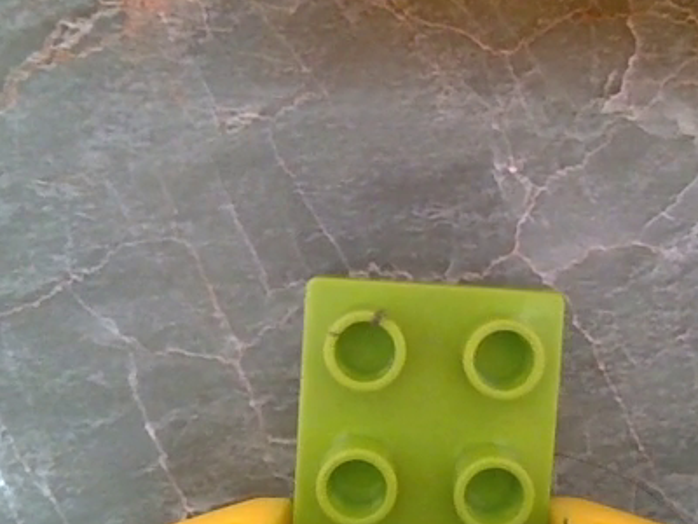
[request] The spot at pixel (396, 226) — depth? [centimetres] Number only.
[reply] 9.2
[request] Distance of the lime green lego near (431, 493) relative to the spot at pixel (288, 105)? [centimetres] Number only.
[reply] 5.3
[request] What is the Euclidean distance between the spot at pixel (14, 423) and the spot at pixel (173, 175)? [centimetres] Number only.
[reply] 4.0
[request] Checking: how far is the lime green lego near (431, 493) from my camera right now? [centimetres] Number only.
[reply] 8.3
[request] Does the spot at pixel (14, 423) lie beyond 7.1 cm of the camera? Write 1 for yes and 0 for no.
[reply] 1
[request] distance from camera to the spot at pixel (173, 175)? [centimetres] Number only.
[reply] 9.4
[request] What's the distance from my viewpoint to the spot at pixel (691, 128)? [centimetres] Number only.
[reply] 8.9
